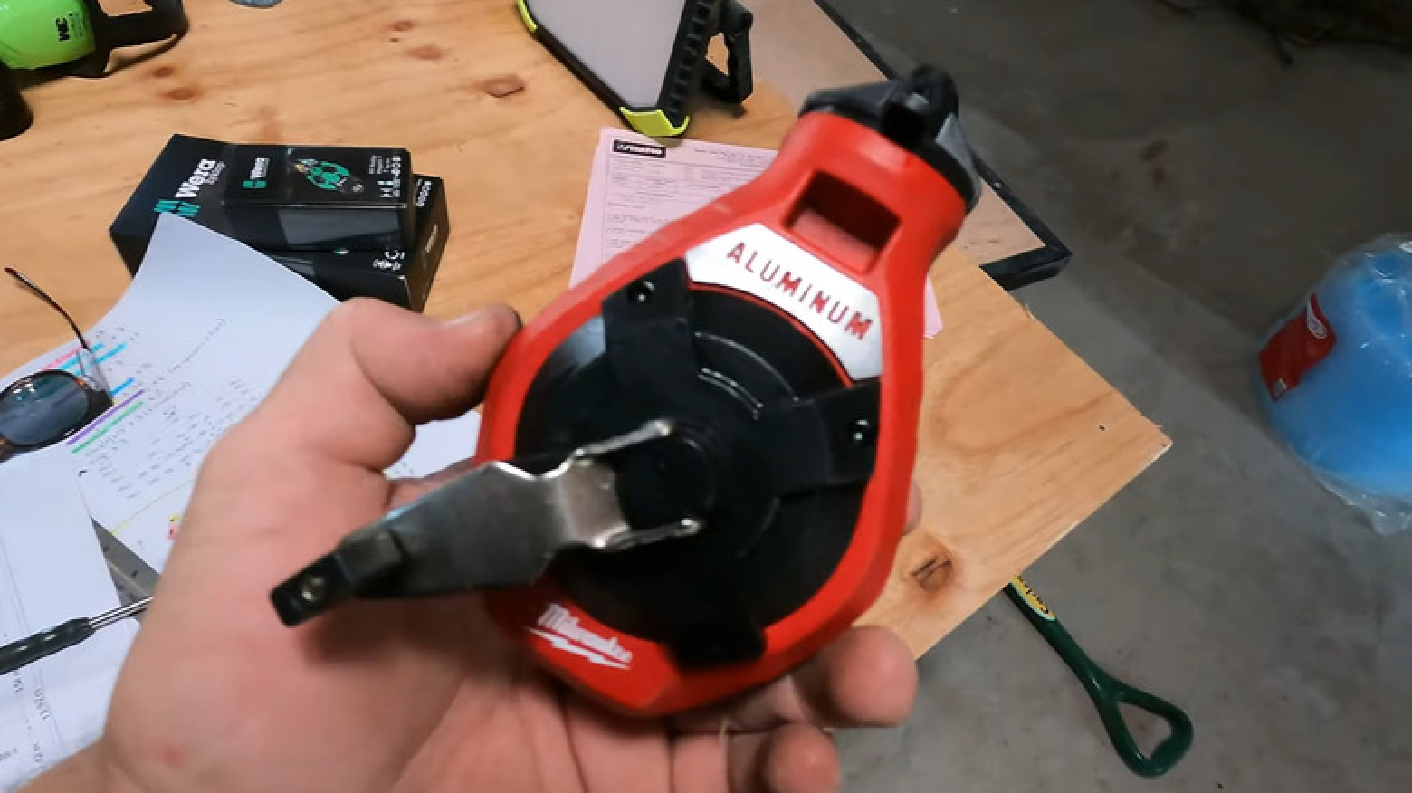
Operator: Which one's nearer, the surface at (793, 576) or the black product box seen at (286, 201)?
Robot: surface at (793, 576)
Operator: Could you figure out which of the surface at (2, 495) and the paper document seen at (667, 196) is farther away?
Robot: paper document seen at (667, 196)
Operator: How far apart, point to point, are the paper document seen at (667, 196) and the surface at (873, 372) (cm)? A rough figure will do. Leave out the unit.
Robot: 38
Operator: does the cardboard box seen at (333, 267) sit further than 120 cm away from the lens
Reply YES or NO.
Robot: NO.
Operator: Please give distance of the cardboard box seen at (333, 267) from the black product box seen at (286, 201). Use cm. A rough figure will do. Leave out the unit.
Robot: 4
Operator: Quick one: depth of the surface at (315, 667) (cm)? A rough figure will do. Leave out the unit.
Robot: 56
Operator: Distance of the surface at (873, 372) from the lens (cm)? A rough figure will do. Leave out the unit.
Robot: 52
